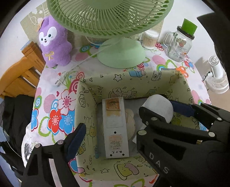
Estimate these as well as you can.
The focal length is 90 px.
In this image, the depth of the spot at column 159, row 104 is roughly 124 millimetres.
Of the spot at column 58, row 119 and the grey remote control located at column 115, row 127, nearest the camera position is the grey remote control located at column 115, row 127.
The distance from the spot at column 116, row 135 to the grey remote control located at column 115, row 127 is 15 millimetres.
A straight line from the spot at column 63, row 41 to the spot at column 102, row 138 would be 322 millimetres long.
